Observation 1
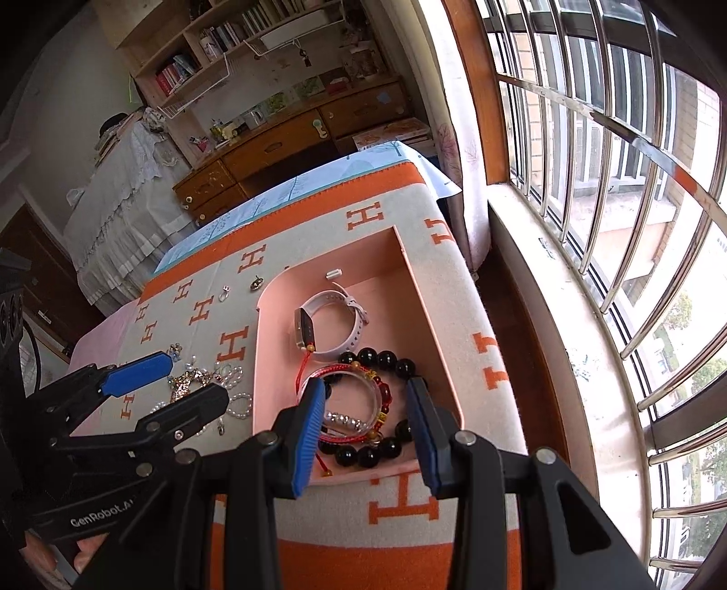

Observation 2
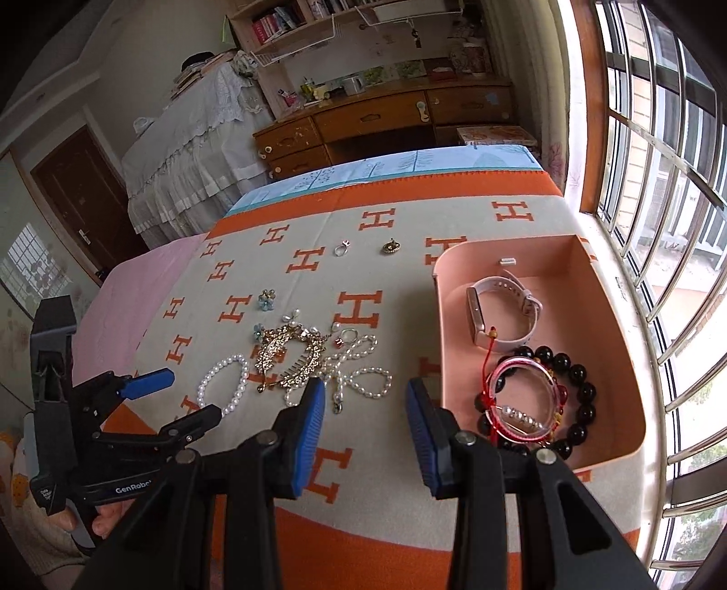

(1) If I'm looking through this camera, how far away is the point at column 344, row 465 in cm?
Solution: about 18.0 centimetres
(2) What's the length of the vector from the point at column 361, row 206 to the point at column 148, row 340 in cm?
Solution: about 42.3 centimetres
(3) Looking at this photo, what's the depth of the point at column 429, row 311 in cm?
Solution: about 24.1 centimetres
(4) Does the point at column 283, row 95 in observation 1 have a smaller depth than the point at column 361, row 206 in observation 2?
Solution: nope
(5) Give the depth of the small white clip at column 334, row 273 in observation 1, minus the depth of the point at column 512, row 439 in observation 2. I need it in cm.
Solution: 11.1 centimetres
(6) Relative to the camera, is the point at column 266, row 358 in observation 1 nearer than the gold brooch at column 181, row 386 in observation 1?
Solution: yep
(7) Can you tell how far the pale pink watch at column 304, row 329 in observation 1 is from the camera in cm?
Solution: about 23.0 centimetres
